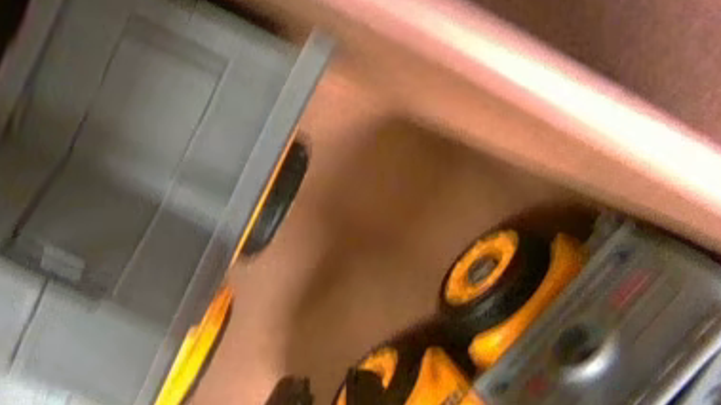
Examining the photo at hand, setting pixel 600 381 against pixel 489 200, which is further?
pixel 489 200

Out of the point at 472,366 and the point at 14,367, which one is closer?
the point at 14,367

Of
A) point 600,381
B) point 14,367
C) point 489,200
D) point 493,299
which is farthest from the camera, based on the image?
point 489,200

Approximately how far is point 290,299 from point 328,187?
0.109 ft

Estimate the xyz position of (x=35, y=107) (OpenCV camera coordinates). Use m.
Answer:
(-0.055, -0.016, 0.099)

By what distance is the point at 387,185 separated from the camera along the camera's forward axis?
17.2 cm

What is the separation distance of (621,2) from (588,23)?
0.036 ft

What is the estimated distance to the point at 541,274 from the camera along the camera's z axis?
0.468ft

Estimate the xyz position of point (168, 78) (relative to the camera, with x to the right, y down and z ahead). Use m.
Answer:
(-0.032, -0.021, 0.100)

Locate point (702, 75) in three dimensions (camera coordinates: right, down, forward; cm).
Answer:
(9.8, -3.7, 18.4)

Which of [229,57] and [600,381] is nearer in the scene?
[229,57]

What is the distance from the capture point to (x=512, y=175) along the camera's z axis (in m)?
0.177

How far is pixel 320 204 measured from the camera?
0.170 meters

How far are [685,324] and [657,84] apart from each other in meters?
0.087

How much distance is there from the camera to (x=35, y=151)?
9.9 centimetres

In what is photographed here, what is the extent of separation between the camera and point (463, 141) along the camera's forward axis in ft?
0.538

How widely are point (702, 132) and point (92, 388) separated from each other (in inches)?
6.95

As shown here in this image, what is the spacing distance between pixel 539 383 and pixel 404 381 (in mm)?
35

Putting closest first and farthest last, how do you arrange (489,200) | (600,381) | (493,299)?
(600,381) < (493,299) < (489,200)

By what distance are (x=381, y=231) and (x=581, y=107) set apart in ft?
0.331

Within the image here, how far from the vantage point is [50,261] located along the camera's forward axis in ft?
0.300

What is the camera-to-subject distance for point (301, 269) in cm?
17.2

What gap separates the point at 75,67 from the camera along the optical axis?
9.8 cm
